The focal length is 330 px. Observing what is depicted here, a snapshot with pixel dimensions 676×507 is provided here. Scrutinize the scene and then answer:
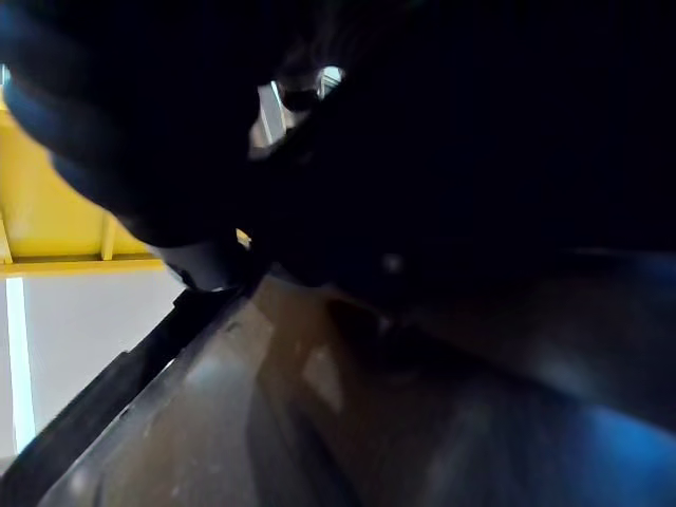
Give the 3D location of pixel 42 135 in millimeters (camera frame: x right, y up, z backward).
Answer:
(-53, 25, -62)

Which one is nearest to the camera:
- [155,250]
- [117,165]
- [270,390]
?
[117,165]

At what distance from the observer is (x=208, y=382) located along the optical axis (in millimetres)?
133

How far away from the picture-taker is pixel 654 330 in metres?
0.083

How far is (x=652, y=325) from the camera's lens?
0.082m

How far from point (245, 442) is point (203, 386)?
41 mm

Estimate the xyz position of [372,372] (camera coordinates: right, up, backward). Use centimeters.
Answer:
(1.6, -3.3, -10.7)

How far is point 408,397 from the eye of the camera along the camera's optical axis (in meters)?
0.098

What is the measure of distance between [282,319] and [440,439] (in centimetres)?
7.2

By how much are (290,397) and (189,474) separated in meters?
0.073

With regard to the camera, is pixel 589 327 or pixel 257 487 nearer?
pixel 589 327

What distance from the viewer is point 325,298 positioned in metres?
0.131

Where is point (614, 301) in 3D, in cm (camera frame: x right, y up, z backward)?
(7.5, -0.8, -8.6)

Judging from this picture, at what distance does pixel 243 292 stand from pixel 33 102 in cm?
10.0

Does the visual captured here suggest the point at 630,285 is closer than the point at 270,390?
Yes

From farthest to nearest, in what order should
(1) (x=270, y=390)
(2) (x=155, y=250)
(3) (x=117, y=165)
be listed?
(1) (x=270, y=390), (2) (x=155, y=250), (3) (x=117, y=165)

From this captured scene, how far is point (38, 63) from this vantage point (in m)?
0.052

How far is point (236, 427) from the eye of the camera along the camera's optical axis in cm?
16.0

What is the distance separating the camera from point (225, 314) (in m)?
0.149

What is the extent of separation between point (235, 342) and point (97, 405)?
52 millimetres

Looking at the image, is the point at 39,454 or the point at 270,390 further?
the point at 270,390

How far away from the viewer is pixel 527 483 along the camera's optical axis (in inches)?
4.27

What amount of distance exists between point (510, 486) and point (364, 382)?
0.193 ft
